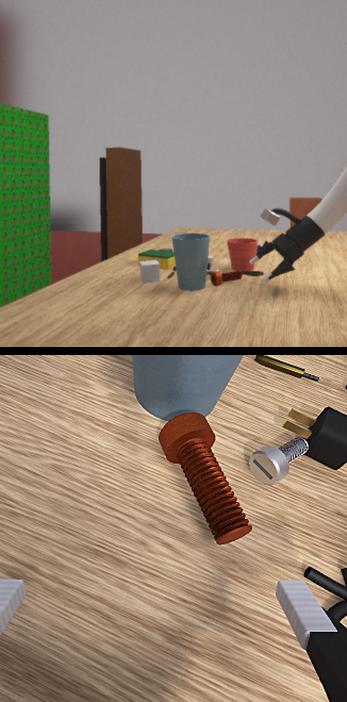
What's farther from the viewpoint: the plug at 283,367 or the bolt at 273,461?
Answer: The farther one is the plug.
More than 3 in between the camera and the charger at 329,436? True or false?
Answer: True.
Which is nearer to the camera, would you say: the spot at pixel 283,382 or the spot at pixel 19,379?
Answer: The spot at pixel 19,379 is closer.
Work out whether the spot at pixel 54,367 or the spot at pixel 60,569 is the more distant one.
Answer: The spot at pixel 54,367 is the farther one.
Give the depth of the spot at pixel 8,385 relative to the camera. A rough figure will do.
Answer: It's about 7 in away.
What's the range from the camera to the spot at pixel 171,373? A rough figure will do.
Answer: 6 in from the camera.
